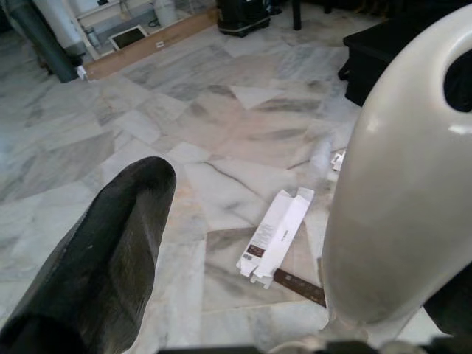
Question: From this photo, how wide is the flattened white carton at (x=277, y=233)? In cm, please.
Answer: 10.7 cm

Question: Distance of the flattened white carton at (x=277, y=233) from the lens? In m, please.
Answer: 0.863 m

